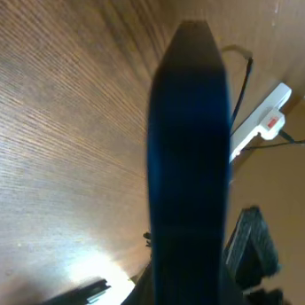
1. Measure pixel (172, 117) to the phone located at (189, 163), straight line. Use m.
0.008 metres
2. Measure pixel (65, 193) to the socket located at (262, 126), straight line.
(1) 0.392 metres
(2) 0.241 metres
1
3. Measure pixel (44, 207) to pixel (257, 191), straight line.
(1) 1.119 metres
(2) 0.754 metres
2
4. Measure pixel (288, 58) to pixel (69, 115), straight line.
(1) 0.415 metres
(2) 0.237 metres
1
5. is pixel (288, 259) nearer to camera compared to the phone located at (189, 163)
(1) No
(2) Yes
1
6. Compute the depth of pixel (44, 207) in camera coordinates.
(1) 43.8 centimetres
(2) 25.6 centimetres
2
